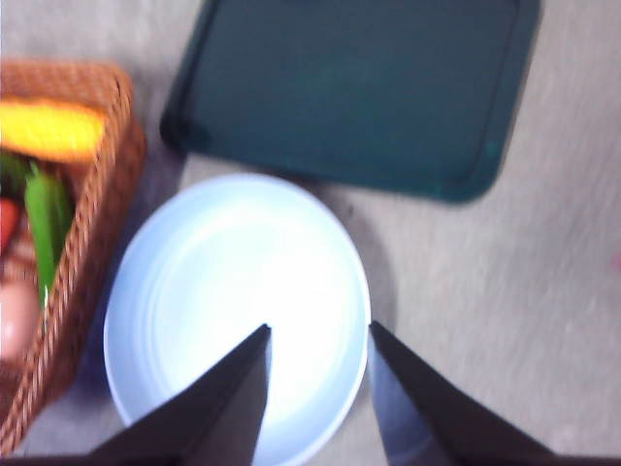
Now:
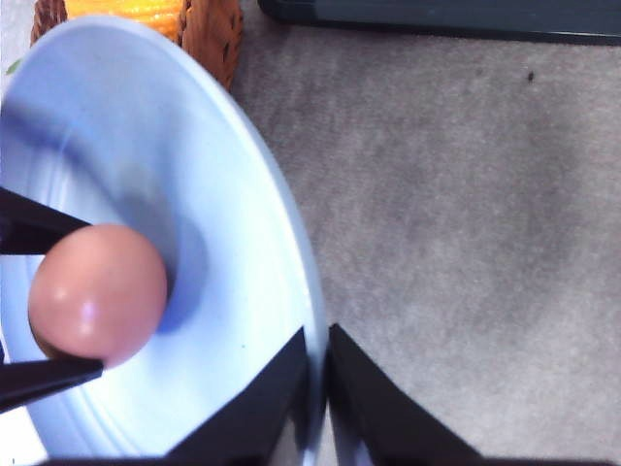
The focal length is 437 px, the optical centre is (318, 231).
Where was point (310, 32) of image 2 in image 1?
[203, 160]
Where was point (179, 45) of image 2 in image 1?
[95, 169]
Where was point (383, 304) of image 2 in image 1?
hidden
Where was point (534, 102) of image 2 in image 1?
[353, 227]
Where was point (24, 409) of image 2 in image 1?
out of view
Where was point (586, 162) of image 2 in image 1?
[383, 268]
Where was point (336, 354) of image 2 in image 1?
on the gripper
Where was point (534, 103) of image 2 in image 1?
[353, 227]
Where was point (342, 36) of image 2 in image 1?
[227, 166]
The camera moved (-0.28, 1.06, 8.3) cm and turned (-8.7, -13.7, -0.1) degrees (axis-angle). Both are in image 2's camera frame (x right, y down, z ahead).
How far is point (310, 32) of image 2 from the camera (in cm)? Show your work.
Match in image 1: (203, 160)
Lens distortion: small
Corrected for the turn = (203, 160) rotated by (8.7, 13.7, 0.1) degrees = (308, 93)
Shift in y = 93 - 32 = 61 px
Pixels from centre = 93 - 231 = -138 px
Depth = (focal length · move down - pixels from centre · move ahead) / shift = (437 · 1.06 - (-138) · 8.3) / 61 = (463.22 - (-1145.4)) / 61 = 1608.62 / 61 = 26.4 cm
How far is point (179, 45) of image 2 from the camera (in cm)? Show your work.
Match in image 1: (95, 169)
Lens distortion: small
Corrected for the turn = (95, 169) rotated by (8.7, 13.7, 0.1) degrees = (210, 107)
Shift in y = 107 - 45 = 62 px
Pixels from centre = 107 - 231 = -124 px
Depth = (focal length · move down - pixels from centre · move ahead) / shift = (437 · 1.06 - (-124) · 8.3) / 62 = (463.22 - (-1029.2)) / 62 = 1492.42 / 62 = 24.1 cm
